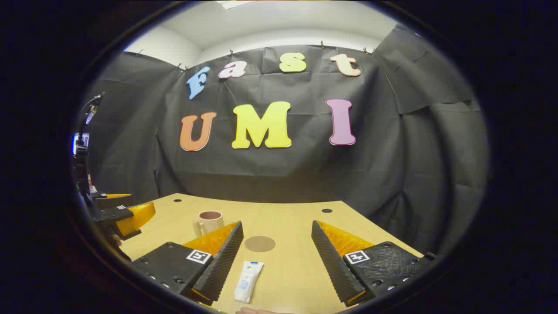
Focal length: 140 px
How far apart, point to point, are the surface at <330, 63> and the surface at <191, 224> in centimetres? Estimated: 141.6 cm.
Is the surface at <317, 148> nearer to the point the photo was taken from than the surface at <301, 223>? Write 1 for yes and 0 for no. 0
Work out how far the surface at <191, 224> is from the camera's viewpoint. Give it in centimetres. About 41.6 cm.
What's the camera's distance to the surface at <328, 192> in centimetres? Maybe 75.8 cm.
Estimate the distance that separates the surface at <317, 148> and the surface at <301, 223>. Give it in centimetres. Best guess: 44.1 cm.
